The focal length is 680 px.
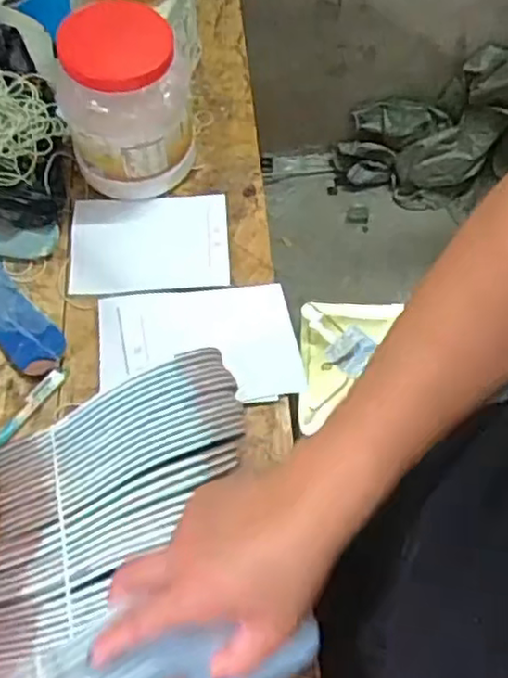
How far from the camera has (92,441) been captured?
1.935 feet

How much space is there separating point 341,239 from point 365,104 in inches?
12.45

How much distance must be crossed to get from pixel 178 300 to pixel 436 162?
40.83 inches

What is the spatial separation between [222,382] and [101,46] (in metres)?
0.36

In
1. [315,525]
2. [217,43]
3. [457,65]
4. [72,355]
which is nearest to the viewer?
[315,525]

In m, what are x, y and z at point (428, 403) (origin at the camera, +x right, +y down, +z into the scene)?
(0.091, 0.034, 0.363)

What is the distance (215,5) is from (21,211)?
0.45m

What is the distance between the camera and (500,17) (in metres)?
1.26

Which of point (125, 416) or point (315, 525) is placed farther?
point (125, 416)

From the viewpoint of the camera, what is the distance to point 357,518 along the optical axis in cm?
36.3

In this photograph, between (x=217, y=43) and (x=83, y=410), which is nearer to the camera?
(x=83, y=410)

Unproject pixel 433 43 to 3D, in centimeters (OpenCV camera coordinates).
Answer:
(38.4, -63.2, 140.9)

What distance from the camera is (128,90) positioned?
0.66m

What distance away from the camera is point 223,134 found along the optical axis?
837 millimetres

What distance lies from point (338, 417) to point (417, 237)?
1.30 m

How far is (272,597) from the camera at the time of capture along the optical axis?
35.9 cm

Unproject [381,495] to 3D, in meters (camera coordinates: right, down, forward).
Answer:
(0.066, 0.081, 0.364)

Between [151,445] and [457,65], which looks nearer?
[151,445]

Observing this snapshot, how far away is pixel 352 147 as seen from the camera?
1.59m

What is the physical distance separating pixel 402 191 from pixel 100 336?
43.45 inches

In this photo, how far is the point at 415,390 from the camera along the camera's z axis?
0.36 meters

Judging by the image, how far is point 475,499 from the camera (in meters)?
0.33

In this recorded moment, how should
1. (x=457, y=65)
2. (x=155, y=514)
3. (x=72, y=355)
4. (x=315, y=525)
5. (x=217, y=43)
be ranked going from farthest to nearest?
1. (x=457, y=65)
2. (x=217, y=43)
3. (x=72, y=355)
4. (x=155, y=514)
5. (x=315, y=525)
